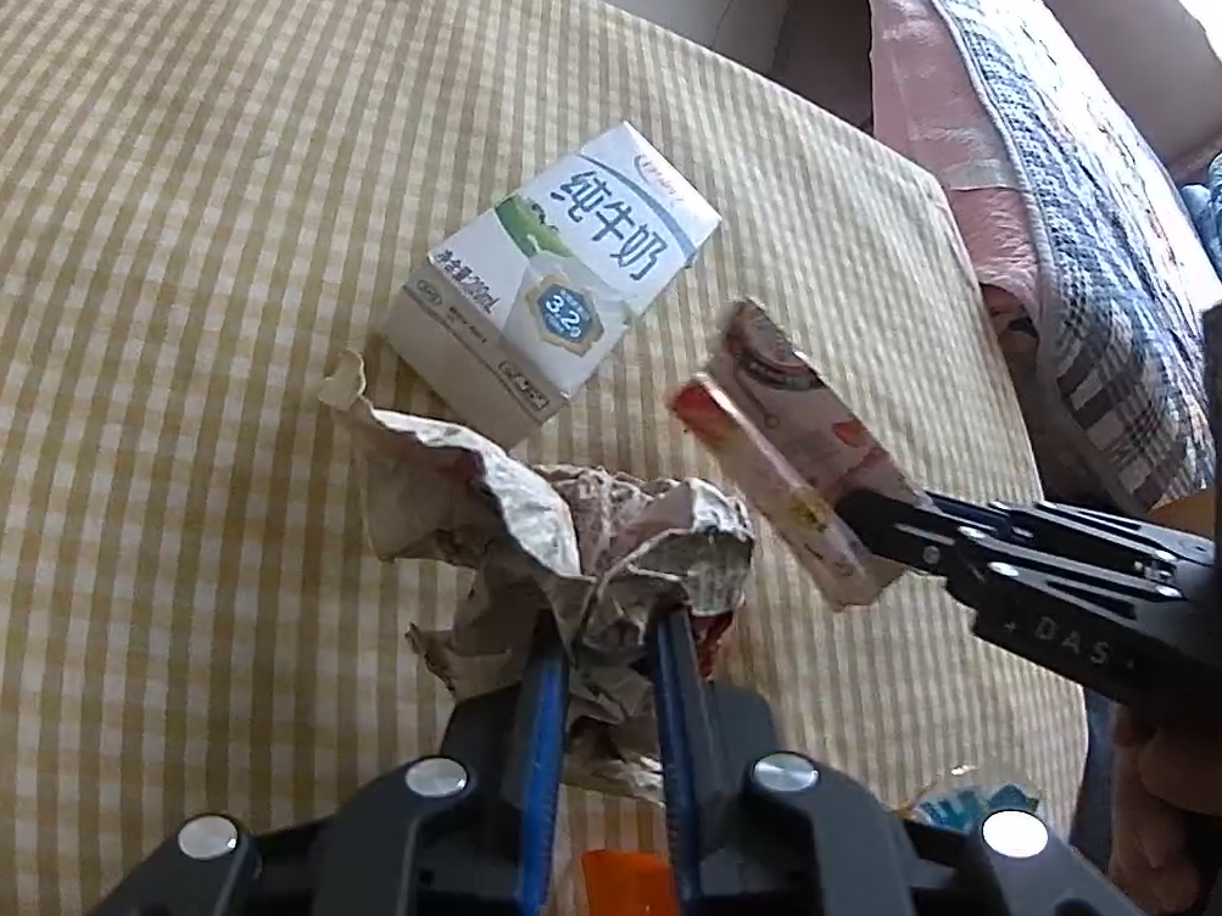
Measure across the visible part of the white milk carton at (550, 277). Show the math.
Actual span ≈ 5.0 cm
Edge pixels: (486, 213), (617, 344)
Apparent span = √((617 − 486)² + (344 − 213)²) = 185 px
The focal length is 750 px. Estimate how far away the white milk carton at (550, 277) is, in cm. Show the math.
Distance = focal length × actual span ÷ apparent span = 750 × 5.0 ÷ 185 = 20.3 cm
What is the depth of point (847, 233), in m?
0.370
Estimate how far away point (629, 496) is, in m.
0.135
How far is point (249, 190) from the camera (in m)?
0.200
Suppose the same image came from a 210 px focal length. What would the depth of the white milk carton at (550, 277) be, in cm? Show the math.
Distance = focal length × actual span ÷ apparent span = 210 × 5.0 ÷ 185 = 5.7 cm
